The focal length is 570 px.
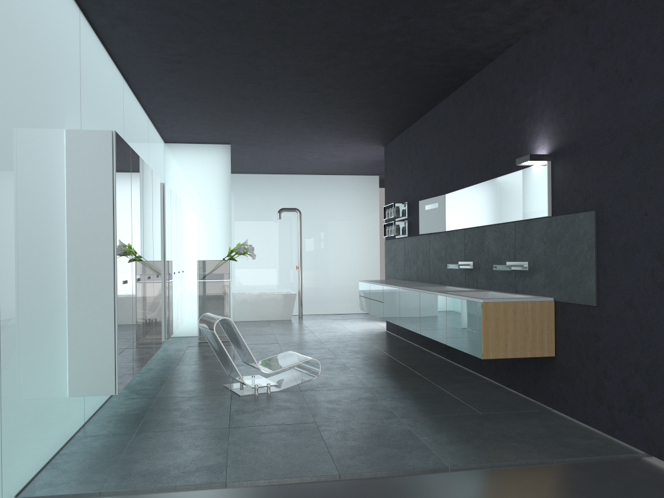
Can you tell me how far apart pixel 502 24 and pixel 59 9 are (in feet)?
13.2

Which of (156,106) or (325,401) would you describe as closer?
(325,401)

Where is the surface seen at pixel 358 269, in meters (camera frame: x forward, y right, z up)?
(15.67, 0.73, -0.22)

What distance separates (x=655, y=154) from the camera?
4.14m

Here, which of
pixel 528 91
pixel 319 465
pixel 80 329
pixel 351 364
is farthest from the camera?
pixel 351 364

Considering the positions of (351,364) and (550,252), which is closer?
(550,252)

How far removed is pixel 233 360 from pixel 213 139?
456 centimetres

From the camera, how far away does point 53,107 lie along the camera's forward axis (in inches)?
176

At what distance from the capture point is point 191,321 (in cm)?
1122

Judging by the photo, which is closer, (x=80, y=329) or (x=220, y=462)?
(x=220, y=462)

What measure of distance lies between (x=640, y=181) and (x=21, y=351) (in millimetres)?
4530

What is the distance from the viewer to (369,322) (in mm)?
13466

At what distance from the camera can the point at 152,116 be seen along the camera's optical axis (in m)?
9.14

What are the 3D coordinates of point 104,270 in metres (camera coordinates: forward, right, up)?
(4.79, -1.90, -0.07)

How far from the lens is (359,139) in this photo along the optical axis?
11.0 m

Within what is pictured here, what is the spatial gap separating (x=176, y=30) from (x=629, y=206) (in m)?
4.50

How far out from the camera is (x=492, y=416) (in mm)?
5342

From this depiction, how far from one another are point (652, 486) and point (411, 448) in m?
1.64

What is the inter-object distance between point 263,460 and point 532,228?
351cm

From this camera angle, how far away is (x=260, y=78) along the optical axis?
23.9 feet

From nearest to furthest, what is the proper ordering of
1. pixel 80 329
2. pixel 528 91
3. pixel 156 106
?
pixel 80 329 < pixel 528 91 < pixel 156 106

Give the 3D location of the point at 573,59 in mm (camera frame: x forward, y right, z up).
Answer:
(5142, 2160, 1808)

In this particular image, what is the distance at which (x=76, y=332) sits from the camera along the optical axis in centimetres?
476
